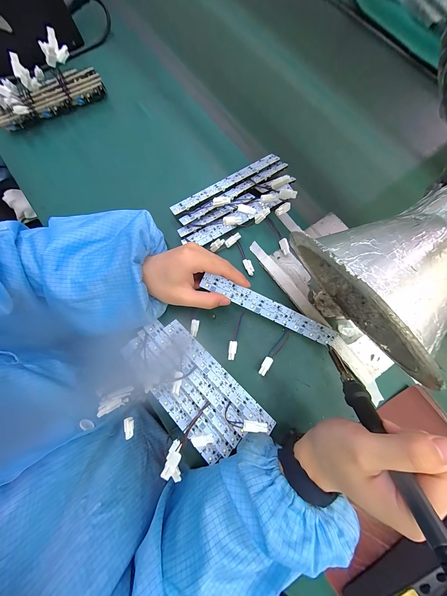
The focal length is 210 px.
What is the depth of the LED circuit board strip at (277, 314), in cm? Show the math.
Endpoints: (202, 278), (333, 340)
Actual size ≈ 18.9 cm
Apparent size = sqrt((333 - 202)^2 + (340 - 278)^2) = 145 px
Depth = focal length * actual size / apparent size = 210 * 18.9 / 145 = 27.4 cm
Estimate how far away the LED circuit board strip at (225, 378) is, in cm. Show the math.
Endpoints: (166, 326), (269, 432)
Actual size ≈ 20.0 cm
Apparent size = sqrt((269 - 166)^2 + (432 - 326)^2) = 148 px
Depth = focal length * actual size / apparent size = 210 * 20.0 / 148 = 28.4 cm
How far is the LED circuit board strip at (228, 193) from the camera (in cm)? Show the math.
Endpoints: (179, 221), (284, 163)
Actual size ≈ 18.7 cm
Apparent size = sqrt((284 - 179)^2 + (221 - 163)^2) = 120 px
Depth = focal length * actual size / apparent size = 210 * 18.7 / 120 = 32.7 cm
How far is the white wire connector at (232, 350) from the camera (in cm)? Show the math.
Endpoints: (233, 340), (231, 360)
Actual size ≈ 2.8 cm
Apparent size = sqrt((233 - 231)^2 + (360 - 340)^2) = 20 px
Depth = focal length * actual size / apparent size = 210 * 2.8 / 20 = 29.4 cm
